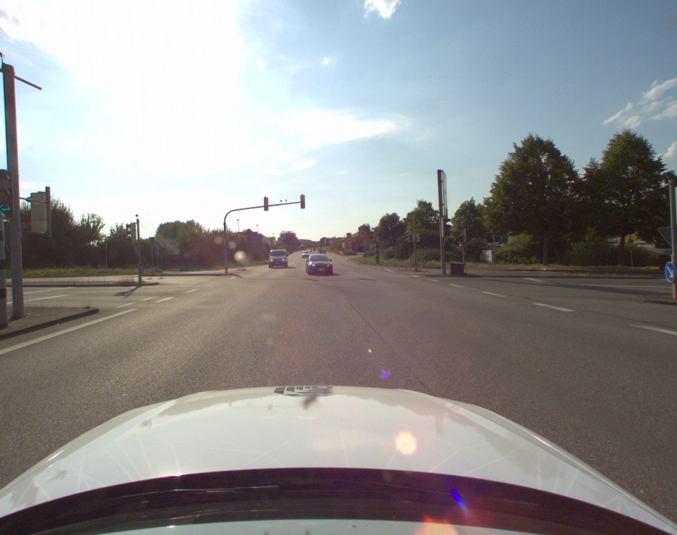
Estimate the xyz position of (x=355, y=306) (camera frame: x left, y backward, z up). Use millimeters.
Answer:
(-429, -10580, -1104)

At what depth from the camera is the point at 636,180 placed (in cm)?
2473

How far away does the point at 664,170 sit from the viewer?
86.2ft

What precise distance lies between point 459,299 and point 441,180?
476 inches

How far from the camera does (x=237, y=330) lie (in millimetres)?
7222

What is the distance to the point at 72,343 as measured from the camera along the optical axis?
6.14 m

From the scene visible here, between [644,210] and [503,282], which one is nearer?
[503,282]

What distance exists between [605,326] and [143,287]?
1800cm

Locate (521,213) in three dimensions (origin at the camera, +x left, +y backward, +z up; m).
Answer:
(-12.91, -27.27, 3.87)

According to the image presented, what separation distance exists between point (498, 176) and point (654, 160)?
365 inches

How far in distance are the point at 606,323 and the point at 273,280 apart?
1565 cm

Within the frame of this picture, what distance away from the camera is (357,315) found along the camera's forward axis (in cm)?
901

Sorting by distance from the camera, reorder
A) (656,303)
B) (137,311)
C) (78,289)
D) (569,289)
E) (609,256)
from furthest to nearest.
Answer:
(609,256)
(78,289)
(569,289)
(656,303)
(137,311)

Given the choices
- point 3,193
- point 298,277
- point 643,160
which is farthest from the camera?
point 643,160

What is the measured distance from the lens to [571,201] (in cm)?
2566

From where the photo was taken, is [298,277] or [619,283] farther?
[298,277]

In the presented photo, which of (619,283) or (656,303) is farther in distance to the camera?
(619,283)

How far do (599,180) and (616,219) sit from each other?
3.26 metres

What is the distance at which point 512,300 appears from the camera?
11.7 m

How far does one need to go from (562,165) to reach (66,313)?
3095 cm

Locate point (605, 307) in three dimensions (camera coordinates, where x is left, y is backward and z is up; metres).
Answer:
(-6.88, -10.32, -1.01)

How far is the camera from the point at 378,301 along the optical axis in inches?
456

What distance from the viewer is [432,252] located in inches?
1579
